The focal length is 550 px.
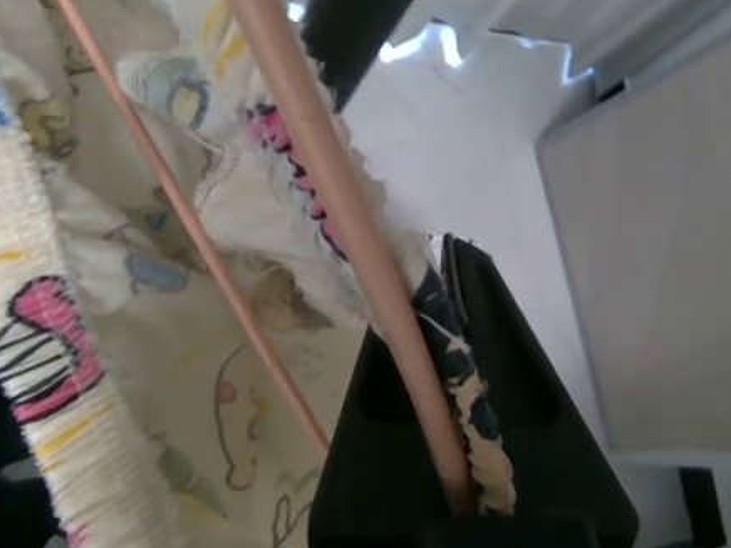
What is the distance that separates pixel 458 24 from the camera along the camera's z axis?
1335 millimetres

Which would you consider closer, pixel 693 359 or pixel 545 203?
pixel 693 359

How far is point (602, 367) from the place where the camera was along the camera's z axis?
1274 mm

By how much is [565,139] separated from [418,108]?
1.232 ft

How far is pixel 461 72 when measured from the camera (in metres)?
1.349

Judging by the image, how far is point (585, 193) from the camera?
4.198 feet

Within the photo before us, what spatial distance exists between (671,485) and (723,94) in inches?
37.55

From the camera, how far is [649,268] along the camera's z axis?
1.143 m

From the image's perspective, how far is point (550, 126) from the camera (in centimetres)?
142.4

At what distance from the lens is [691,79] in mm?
1039

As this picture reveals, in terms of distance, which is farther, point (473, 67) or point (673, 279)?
point (473, 67)

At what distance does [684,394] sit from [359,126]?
91.2cm

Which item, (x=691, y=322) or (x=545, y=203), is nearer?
(x=691, y=322)

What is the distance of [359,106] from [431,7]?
29.7 cm

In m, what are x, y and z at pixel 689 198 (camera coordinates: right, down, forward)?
(0.652, -0.152, 1.054)

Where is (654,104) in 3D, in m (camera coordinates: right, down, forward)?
(0.612, -0.358, 1.112)

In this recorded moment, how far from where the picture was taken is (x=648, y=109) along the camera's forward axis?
1124 mm

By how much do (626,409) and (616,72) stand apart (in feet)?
2.863

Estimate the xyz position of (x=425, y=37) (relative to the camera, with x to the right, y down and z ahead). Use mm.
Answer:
(147, -580, 1321)

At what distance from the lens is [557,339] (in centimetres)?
132.2

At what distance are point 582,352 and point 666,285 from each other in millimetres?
307
